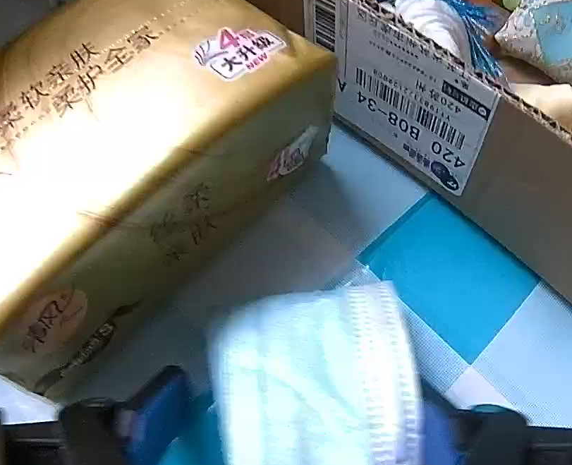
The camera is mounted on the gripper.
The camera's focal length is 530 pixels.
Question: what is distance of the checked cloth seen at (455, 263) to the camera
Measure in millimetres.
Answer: 185 mm.

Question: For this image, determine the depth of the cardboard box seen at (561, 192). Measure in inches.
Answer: 5.6 in.

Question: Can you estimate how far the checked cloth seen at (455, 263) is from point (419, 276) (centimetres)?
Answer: 1.5 cm.

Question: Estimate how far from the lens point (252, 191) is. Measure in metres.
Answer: 0.171 m.

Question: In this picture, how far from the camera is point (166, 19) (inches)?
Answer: 6.2 in.

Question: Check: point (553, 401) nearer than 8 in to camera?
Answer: Yes.

